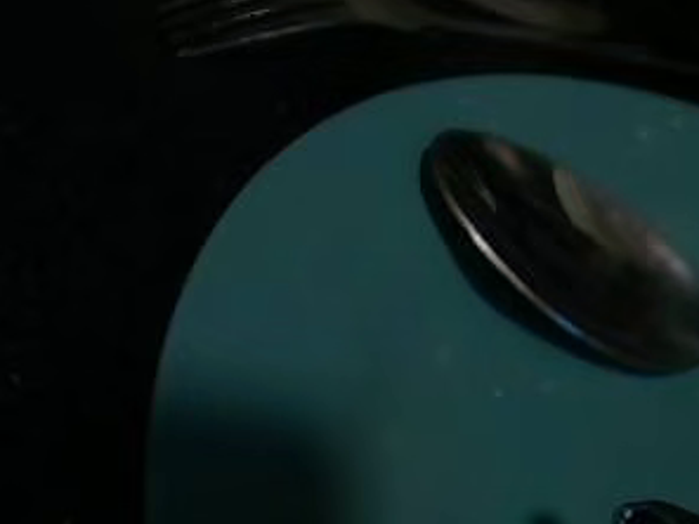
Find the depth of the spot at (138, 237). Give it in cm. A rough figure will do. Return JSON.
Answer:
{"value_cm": 15}
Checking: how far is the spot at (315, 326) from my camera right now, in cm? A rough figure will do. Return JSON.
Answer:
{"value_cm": 14}
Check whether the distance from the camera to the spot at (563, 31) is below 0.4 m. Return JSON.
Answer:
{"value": true}
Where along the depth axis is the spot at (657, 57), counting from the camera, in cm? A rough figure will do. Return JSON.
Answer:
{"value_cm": 27}
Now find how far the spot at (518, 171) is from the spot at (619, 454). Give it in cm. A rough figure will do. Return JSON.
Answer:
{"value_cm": 5}
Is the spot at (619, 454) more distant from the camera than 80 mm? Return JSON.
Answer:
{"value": true}
